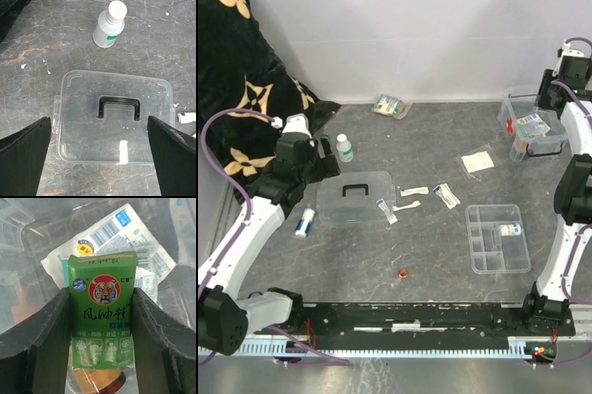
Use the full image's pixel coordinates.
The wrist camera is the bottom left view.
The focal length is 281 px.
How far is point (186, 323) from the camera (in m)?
0.299
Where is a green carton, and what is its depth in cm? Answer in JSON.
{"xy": [102, 306], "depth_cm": 13.5}
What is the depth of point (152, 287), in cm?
26.5
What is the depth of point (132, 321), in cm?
12.8
